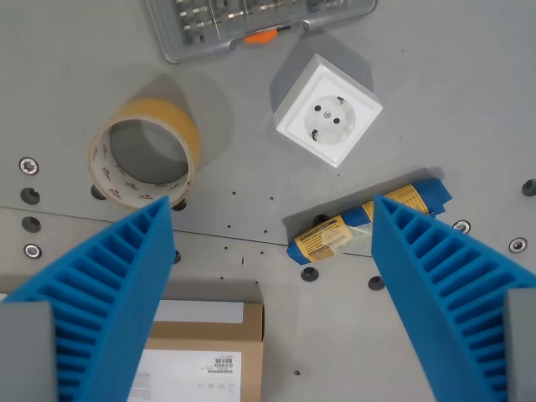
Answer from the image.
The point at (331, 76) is 4.6 cm above the table.
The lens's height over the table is 43.2 cm.
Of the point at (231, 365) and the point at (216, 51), the point at (231, 365) is higher.
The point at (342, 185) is 0.0 cm above the table.
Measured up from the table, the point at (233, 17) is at 1.6 cm.
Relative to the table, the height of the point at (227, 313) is 2.2 cm.
